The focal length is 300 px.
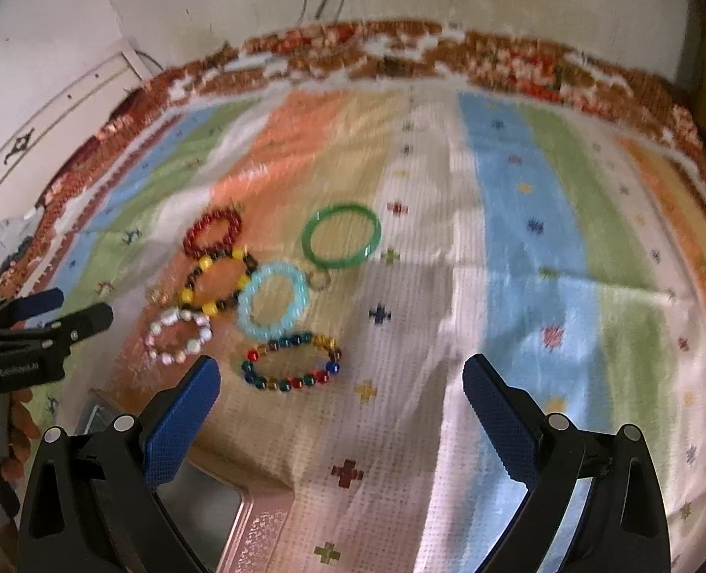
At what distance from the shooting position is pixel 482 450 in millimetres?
163

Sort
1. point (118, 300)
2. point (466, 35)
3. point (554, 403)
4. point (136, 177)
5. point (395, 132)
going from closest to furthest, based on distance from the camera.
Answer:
point (554, 403) → point (118, 300) → point (395, 132) → point (136, 177) → point (466, 35)

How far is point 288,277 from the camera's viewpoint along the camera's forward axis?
258mm

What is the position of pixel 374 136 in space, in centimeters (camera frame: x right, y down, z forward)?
(3.0, -20.4, 37.6)

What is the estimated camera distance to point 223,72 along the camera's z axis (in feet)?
2.16

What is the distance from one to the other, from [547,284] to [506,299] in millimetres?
46

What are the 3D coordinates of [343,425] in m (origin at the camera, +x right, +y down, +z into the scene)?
(-0.006, 0.092, 0.187)

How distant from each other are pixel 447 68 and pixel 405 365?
0.64m

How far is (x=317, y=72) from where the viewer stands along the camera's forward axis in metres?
0.57

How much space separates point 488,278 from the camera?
23.4cm

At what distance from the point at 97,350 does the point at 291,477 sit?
0.24m

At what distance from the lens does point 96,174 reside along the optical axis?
477 millimetres

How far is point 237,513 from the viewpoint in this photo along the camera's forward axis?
0.326 ft

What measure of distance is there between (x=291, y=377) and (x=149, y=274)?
0.21 meters

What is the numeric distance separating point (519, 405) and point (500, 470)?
4.96 inches

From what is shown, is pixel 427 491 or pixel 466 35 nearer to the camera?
pixel 427 491

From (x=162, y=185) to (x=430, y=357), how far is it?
442mm

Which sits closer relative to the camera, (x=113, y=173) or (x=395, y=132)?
(x=395, y=132)

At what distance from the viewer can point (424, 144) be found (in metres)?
0.35

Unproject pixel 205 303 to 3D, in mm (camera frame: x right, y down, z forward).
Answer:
(-136, 17, 257)

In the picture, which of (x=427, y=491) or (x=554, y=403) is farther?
(x=554, y=403)

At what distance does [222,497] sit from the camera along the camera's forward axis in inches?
4.10

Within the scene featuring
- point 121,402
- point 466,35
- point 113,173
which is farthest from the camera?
point 466,35
